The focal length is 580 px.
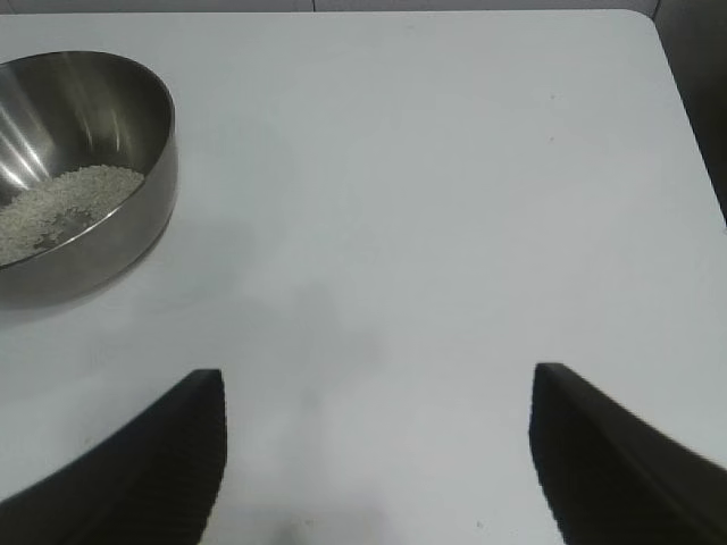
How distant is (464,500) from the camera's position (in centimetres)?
28.6

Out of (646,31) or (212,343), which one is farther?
(646,31)

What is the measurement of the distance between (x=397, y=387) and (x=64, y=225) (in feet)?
0.847

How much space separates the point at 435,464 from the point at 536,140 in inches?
10.23

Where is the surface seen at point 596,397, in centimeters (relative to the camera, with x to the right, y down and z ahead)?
(4.0, 2.4, 10.2)

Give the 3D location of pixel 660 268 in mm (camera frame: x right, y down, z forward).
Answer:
(182, 5, 364)

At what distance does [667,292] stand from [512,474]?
15.1cm

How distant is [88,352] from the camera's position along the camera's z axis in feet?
1.129

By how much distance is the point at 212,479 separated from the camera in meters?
0.112

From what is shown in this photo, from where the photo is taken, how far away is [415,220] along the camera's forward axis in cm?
39.6

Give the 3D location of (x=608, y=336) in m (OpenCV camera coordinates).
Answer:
(0.138, 0.044, 0.337)

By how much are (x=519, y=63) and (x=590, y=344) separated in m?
0.278

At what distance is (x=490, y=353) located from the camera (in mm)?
333

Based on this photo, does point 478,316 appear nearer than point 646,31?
Yes

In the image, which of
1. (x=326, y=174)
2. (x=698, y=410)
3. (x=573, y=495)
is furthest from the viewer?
(x=326, y=174)

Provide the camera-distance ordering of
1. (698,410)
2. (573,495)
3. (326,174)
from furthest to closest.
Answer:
(326,174) > (698,410) > (573,495)

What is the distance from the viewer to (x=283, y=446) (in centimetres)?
30.5

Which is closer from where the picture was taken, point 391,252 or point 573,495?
point 573,495

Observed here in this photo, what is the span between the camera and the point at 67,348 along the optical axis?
346 millimetres

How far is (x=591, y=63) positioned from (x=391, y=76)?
6.74 inches

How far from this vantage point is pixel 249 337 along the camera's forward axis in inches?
13.62

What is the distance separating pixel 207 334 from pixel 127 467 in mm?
275

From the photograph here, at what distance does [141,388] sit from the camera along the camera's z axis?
0.329 meters
